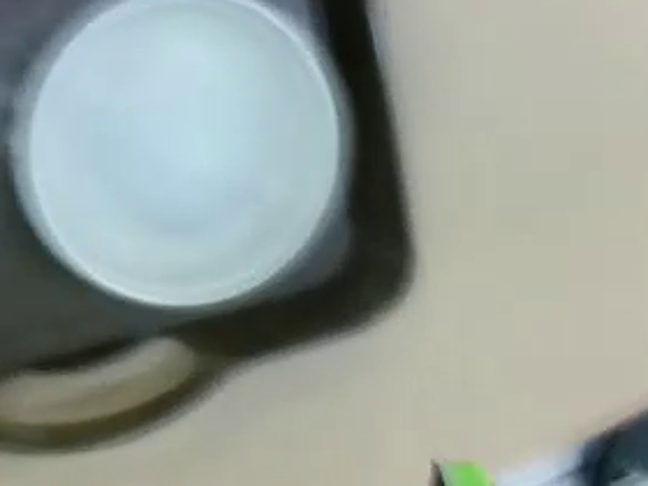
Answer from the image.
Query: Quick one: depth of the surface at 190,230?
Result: 294 mm
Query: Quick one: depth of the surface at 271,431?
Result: 375 mm
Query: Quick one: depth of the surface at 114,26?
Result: 269 mm
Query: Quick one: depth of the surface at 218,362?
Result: 336 mm
